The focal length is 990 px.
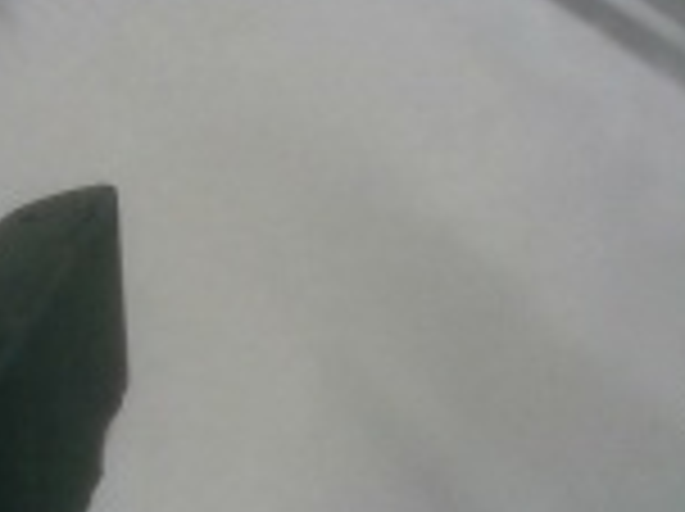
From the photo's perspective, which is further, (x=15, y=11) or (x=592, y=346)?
(x=15, y=11)

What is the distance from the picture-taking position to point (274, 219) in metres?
0.21

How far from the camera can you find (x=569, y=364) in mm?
183

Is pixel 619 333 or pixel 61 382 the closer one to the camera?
pixel 61 382

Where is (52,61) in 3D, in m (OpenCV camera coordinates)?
(-0.071, -0.048, 0.237)

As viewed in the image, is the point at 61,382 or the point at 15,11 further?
the point at 15,11

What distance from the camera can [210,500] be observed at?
0.596 feet

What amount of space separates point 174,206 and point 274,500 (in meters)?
0.07

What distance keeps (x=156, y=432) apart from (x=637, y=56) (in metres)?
0.13

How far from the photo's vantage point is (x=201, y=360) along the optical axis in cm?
19.5

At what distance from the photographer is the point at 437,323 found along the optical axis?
191 millimetres

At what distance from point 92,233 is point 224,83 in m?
0.14

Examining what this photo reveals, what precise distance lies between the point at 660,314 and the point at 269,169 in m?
0.09

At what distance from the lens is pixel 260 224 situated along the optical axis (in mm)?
206

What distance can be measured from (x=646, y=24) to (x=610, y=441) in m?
0.10

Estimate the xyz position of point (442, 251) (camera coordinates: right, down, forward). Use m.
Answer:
(0.020, -0.001, 0.198)

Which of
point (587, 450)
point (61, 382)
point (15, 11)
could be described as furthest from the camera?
point (15, 11)

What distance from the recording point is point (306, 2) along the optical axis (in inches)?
9.19

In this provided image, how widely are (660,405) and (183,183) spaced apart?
0.11 metres

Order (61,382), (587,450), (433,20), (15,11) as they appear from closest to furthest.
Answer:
(61,382)
(587,450)
(433,20)
(15,11)

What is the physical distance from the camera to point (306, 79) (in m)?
0.22

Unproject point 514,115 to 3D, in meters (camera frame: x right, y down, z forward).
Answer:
(0.037, -0.030, 0.210)

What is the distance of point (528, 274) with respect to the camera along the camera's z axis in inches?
7.58
